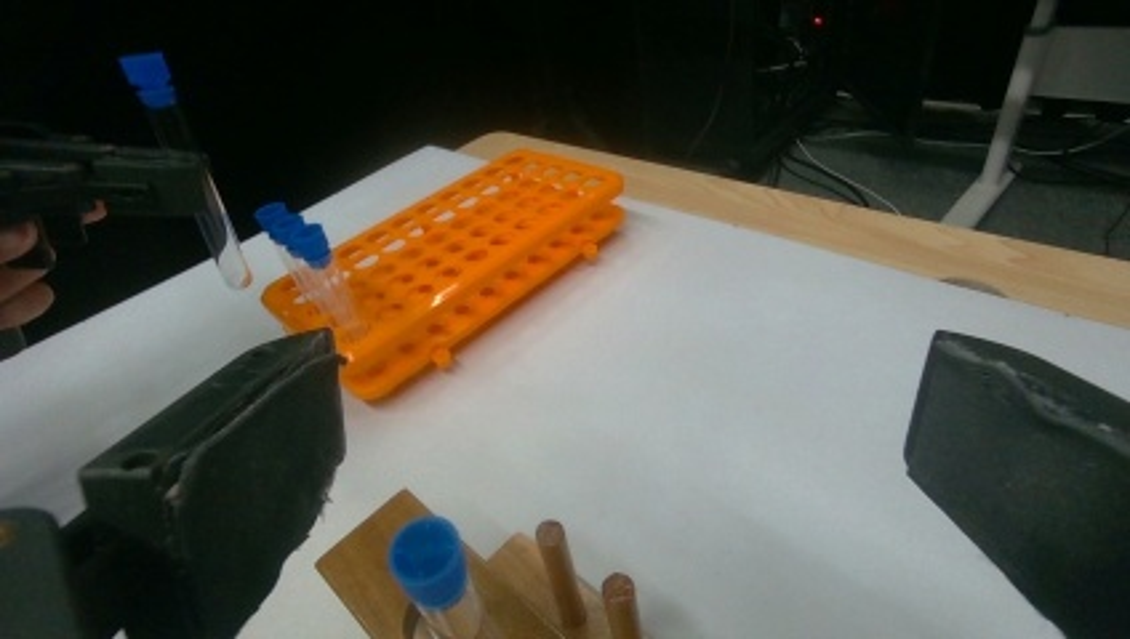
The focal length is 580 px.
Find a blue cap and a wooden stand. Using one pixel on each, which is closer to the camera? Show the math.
Blue cap: pixel (425, 552), depth ≈ 12.9 cm
Wooden stand: pixel (358, 584), depth ≈ 16.7 cm
Compare the depths: 12.9 < 16.7
Closer: blue cap
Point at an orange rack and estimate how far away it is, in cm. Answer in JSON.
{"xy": [473, 246], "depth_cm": 38.2}
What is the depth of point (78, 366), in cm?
44.2
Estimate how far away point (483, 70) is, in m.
1.548
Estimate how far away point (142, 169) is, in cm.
25.4
